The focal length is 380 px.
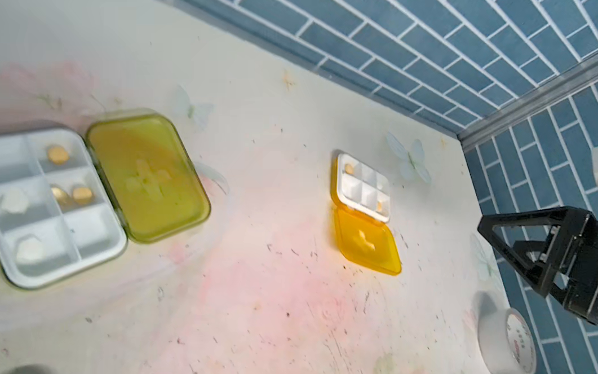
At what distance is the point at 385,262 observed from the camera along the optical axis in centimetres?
46.7

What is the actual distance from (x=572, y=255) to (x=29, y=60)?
414 mm

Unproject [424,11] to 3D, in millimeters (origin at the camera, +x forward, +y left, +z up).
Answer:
(501, -177, 230)

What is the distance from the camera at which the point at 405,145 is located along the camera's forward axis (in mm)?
617

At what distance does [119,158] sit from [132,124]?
3.2cm

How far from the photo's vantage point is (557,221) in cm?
23.4

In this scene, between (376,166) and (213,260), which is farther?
(376,166)

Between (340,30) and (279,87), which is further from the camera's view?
(340,30)

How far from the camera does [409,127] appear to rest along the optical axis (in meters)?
0.64

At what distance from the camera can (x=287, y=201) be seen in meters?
0.42

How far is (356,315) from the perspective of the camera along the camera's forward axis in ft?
1.39

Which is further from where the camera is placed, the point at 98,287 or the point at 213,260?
the point at 213,260

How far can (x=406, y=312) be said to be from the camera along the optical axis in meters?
0.47

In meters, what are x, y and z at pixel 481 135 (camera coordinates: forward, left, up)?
(0.778, -0.404, 0.104)

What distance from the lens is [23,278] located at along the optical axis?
0.879 ft

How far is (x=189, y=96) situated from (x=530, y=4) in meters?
0.49

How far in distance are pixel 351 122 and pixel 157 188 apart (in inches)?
11.53

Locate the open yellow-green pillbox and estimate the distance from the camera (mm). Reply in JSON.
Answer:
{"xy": [82, 198], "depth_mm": 305}
